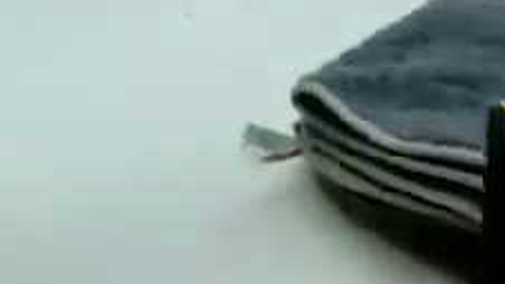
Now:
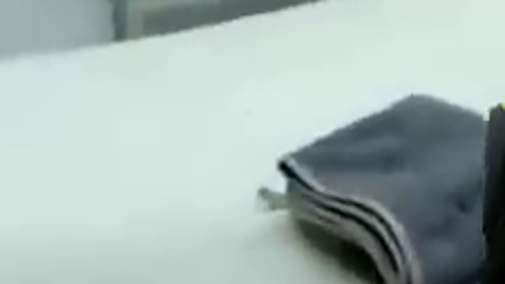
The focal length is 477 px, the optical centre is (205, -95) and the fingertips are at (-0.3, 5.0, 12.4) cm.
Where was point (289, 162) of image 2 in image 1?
[314, 89]
